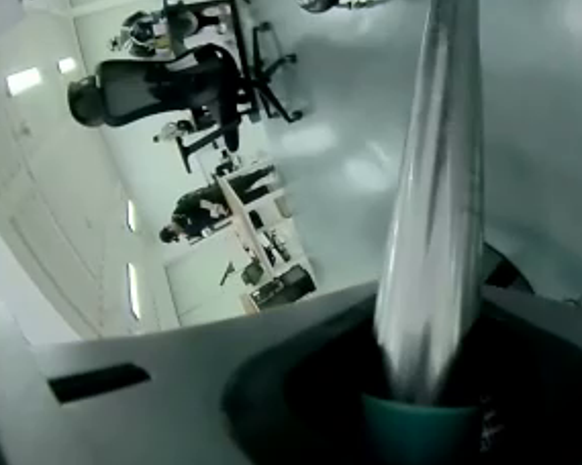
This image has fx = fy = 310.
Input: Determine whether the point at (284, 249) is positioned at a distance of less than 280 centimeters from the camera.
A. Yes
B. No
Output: B
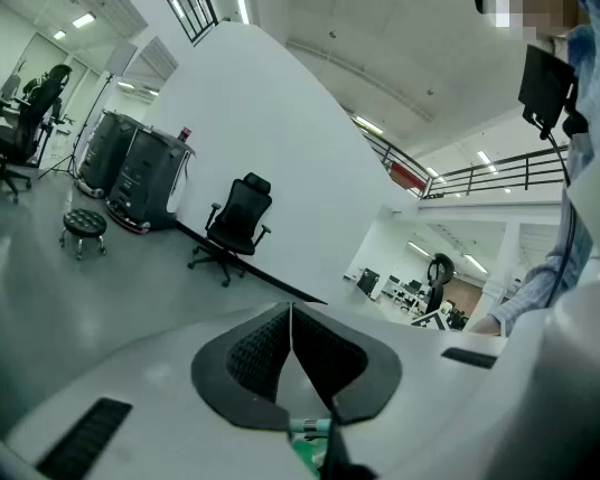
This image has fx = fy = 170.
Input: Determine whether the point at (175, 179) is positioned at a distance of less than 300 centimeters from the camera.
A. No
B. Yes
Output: B
